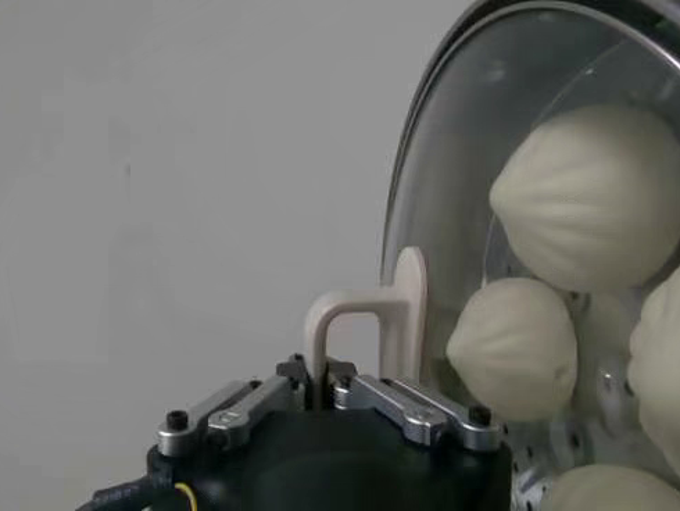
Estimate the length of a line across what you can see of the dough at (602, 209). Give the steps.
Actual size ≈ 6.8 cm
Edges: (558, 117), (637, 282)
Apparent size = √((637 − 558)² + (282 − 117)²) = 183 px
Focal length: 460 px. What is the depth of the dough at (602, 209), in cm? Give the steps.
Depth = focal length × actual size ÷ apparent size = 460 × 6.8 ÷ 183 = 17.1 cm
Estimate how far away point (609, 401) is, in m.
0.204
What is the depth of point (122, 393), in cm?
50.4
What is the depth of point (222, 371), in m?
0.504
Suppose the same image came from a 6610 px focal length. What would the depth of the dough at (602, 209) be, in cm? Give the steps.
Depth = focal length × actual size ÷ apparent size = 6610 × 6.8 ÷ 183 = 245.6 cm
